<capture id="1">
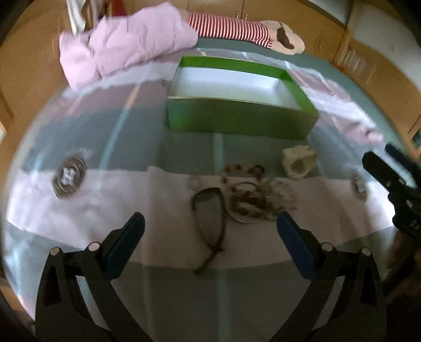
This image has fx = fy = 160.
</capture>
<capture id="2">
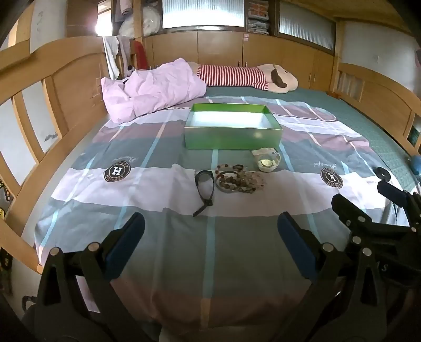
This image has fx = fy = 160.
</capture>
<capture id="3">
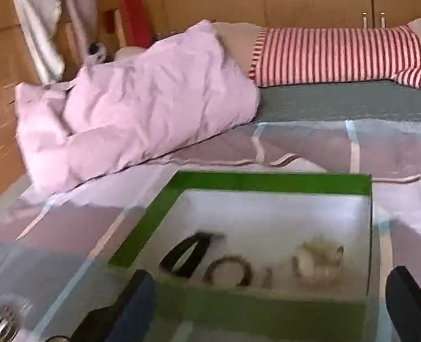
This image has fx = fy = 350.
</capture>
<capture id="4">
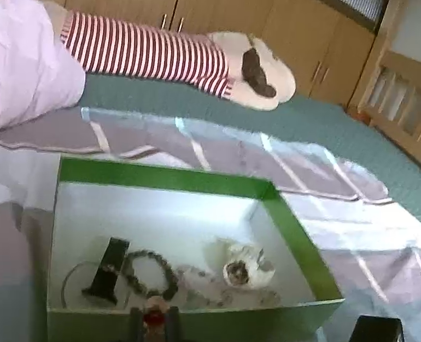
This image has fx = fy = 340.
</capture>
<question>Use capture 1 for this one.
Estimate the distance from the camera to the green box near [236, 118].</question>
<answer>By my estimate, the green box near [236, 118] is 254 millimetres from the camera.</answer>
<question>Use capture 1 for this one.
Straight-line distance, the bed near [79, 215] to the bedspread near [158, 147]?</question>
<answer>distance from the bed near [79, 215] to the bedspread near [158, 147] is roughly 172 millimetres</answer>
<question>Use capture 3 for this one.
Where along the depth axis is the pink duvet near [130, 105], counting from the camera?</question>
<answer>From where the picture was taken, the pink duvet near [130, 105] is about 716 millimetres away.</answer>
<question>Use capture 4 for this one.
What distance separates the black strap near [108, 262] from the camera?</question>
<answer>Along the camera's viewing axis, the black strap near [108, 262] is 291 millimetres out.</answer>
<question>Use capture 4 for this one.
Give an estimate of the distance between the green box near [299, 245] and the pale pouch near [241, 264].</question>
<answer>The distance of the green box near [299, 245] from the pale pouch near [241, 264] is about 80 millimetres.</answer>
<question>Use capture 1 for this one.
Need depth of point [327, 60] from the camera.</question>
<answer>The z-distance from the camera to point [327, 60] is 1015 millimetres.</answer>
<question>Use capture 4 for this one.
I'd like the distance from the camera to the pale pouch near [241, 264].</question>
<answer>The estimated depth of the pale pouch near [241, 264] from the camera is 347 millimetres.</answer>
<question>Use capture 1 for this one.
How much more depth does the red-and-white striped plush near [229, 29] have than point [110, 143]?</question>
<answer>Relative to the camera, the red-and-white striped plush near [229, 29] is deeper than point [110, 143] by 430 millimetres.</answer>
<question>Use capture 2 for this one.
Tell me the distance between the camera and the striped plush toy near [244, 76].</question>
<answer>The striped plush toy near [244, 76] appears at a camera distance of 1041 millimetres.</answer>
